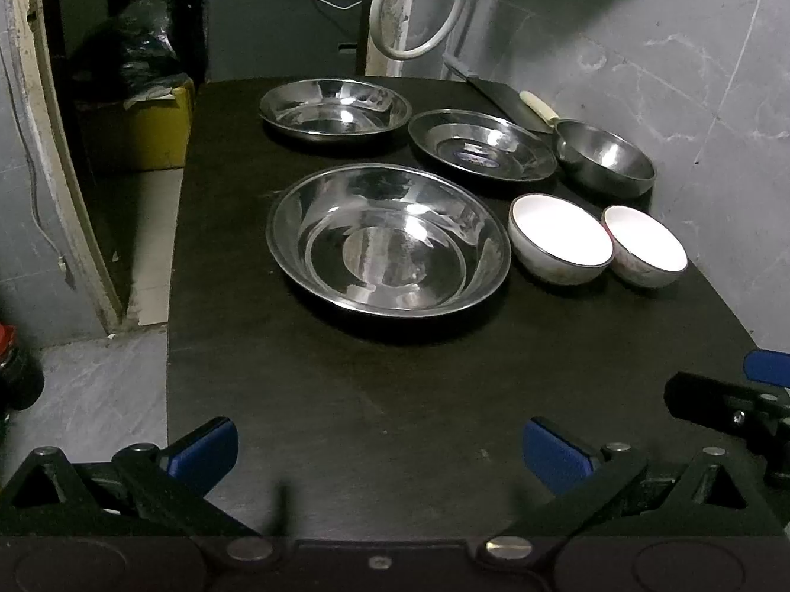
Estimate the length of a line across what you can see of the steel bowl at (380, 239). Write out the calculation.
Physical span ≈ 16.3 cm
Edges: (268, 219), (509, 262)
Span in pixels = √((509 − 268)² + (262 − 219)²) = 245 px
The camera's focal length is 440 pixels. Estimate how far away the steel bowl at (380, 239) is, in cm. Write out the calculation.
Distance from the camera = focal length × physical span / span in pixels = 440 × 16.3 / 245 = 29.3 cm
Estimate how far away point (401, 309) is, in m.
0.274
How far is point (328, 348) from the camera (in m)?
0.259
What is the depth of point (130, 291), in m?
1.161
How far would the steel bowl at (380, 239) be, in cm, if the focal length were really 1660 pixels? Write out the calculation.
Distance from the camera = focal length × physical span / span in pixels = 1660 × 16.3 / 245 = 110.4 cm
